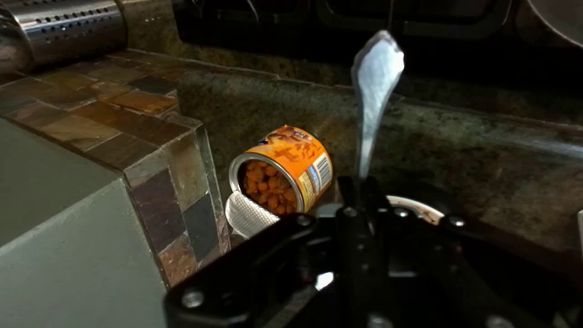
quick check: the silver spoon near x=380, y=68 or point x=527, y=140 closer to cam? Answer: The silver spoon near x=380, y=68.
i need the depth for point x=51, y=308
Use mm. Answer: Approx. 310 mm.
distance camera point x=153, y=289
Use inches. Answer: Approx. 16.2 in.
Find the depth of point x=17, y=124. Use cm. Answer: Approx. 43.9 cm.
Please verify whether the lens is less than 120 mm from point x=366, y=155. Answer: Nope.
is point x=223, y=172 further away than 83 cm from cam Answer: Nope.
